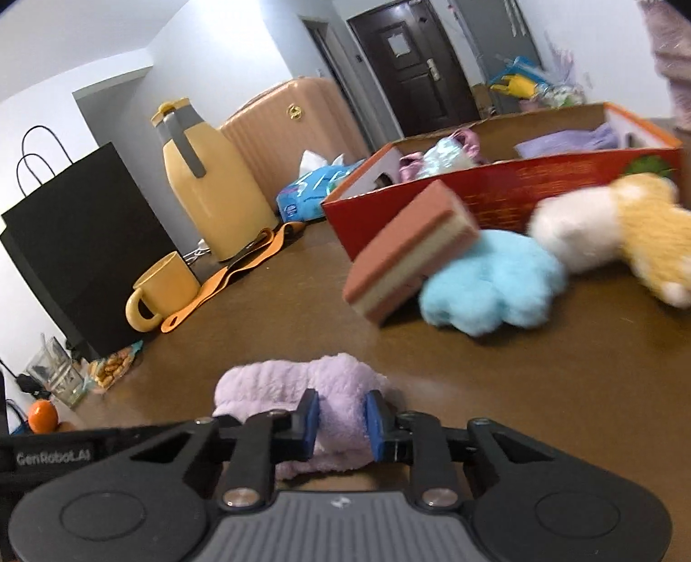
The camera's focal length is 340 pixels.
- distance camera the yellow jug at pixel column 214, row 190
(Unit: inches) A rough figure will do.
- Looking through the camera, the yellow jug at pixel column 214, row 190 is about 21 in away.
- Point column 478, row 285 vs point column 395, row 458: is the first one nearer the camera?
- no
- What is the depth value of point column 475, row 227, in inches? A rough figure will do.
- Point column 475, row 227 has a depth from the camera of 8 in.
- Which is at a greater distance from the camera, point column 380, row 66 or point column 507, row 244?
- Between point column 380, row 66 and point column 507, row 244, the greater distance from the camera belongs to point column 380, row 66.
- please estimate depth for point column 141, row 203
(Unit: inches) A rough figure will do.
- The distance between the lens and point column 141, row 203 is 21 in.
